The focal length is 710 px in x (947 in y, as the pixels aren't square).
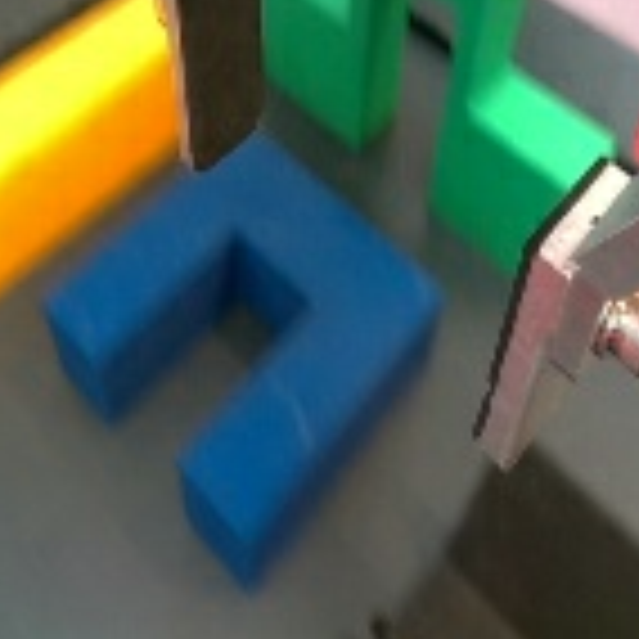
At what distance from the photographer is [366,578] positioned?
0.752ft

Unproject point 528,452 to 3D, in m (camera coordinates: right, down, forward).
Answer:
(0.063, 0.030, 0.213)

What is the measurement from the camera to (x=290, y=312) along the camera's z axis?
260 mm

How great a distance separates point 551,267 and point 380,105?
0.232m

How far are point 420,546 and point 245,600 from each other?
61mm

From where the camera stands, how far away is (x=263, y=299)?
271 millimetres

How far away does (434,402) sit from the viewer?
0.868ft

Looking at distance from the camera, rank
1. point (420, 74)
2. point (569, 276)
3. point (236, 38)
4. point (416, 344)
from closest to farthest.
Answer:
point (569, 276), point (236, 38), point (416, 344), point (420, 74)

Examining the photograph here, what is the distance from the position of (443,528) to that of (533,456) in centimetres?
3.7

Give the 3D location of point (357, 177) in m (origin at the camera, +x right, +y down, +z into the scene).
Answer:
(0.017, -0.047, 0.322)

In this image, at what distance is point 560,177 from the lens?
0.857 ft

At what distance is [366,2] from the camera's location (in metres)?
0.289

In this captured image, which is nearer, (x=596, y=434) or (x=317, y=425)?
(x=317, y=425)

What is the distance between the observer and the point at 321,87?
12.97 inches

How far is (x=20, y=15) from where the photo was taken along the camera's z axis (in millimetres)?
347

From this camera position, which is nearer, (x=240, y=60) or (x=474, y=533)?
(x=240, y=60)

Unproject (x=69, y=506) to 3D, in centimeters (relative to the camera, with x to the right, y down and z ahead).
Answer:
(-8.5, 4.8, 23.6)

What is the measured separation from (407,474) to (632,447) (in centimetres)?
8.5

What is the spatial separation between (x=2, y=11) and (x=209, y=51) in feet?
0.747

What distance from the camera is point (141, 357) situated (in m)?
0.248

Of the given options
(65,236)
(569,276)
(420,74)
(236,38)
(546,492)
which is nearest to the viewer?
(569,276)

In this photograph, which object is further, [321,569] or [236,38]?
[321,569]

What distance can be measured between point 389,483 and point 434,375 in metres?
0.041
